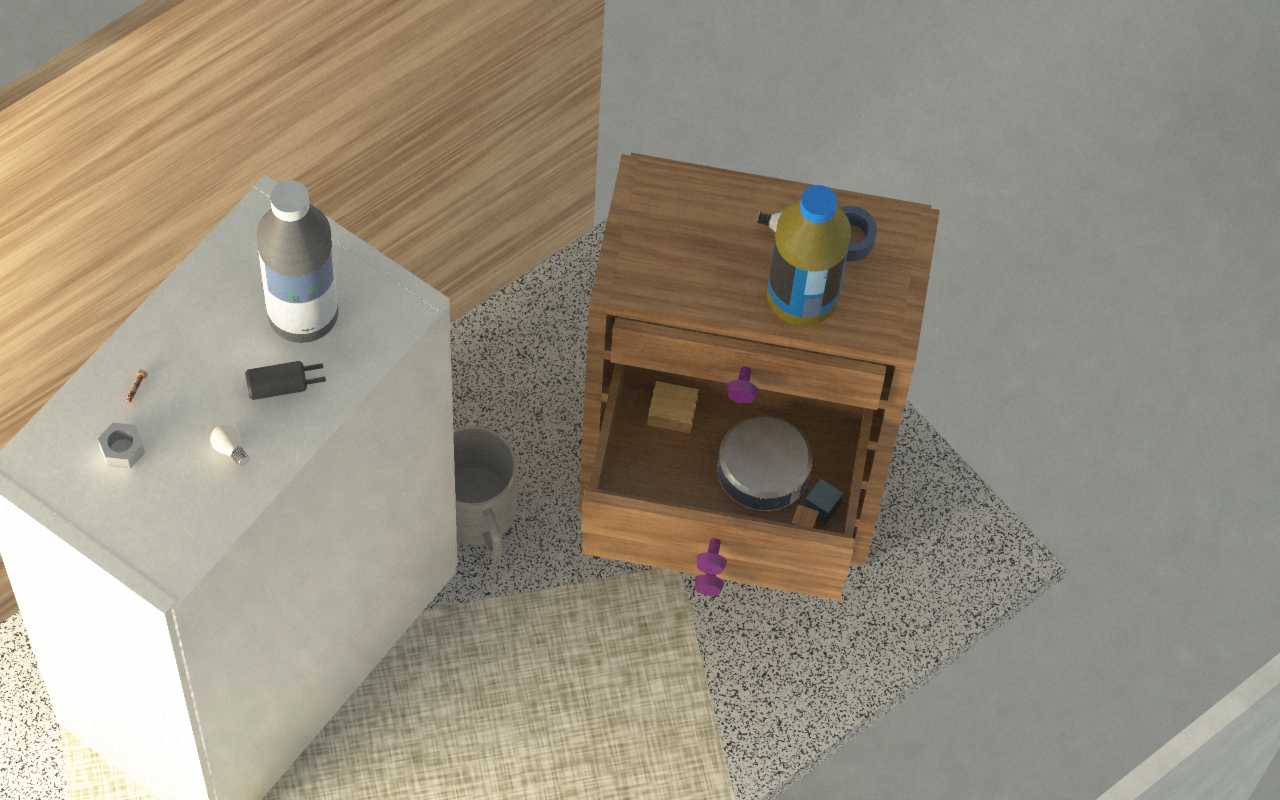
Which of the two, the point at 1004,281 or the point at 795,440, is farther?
the point at 1004,281

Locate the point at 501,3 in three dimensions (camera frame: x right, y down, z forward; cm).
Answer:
(-14.0, -40.1, 308.5)

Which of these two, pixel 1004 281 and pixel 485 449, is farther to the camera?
pixel 1004 281

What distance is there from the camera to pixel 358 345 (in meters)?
2.547

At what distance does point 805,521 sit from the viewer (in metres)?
2.760

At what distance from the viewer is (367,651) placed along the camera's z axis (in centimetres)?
293.3

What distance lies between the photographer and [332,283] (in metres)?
2.500

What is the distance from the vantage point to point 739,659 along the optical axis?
9.852 feet

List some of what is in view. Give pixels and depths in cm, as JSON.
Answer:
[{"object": "nut", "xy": [116, 435], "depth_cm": 248.8}]

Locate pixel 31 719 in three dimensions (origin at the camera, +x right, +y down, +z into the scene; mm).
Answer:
(-587, 308, 2944)

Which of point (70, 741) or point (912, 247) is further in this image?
point (70, 741)

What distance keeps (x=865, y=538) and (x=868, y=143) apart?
1.345 meters

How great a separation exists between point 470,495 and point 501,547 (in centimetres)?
10.4

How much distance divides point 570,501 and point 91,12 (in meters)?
1.554

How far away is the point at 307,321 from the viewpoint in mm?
2516

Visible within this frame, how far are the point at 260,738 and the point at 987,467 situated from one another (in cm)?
147.4

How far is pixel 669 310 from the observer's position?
8.845 feet

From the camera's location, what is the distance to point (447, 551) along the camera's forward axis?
9.744 ft
